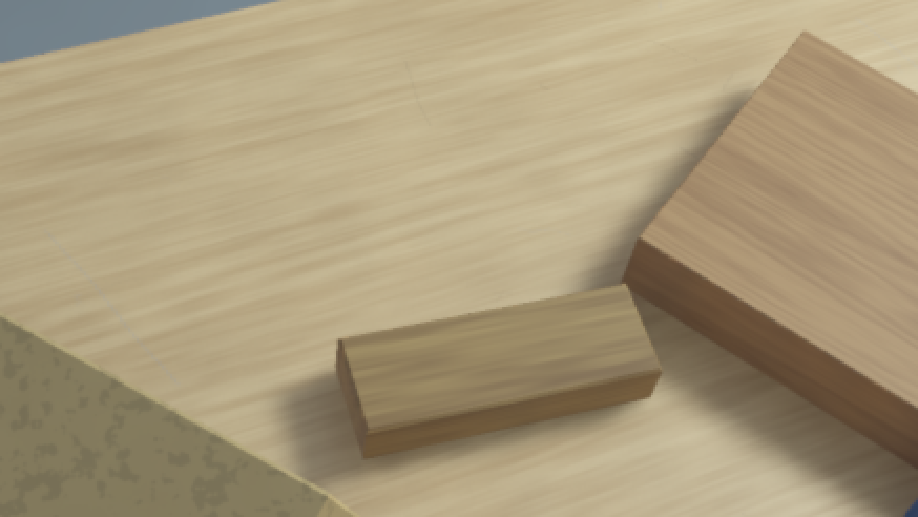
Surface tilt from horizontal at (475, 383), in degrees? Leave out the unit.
0

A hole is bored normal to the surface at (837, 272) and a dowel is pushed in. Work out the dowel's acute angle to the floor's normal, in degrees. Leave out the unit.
0

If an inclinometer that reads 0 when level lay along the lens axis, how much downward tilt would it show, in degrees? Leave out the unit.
54

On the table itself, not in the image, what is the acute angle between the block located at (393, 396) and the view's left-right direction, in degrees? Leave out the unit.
17

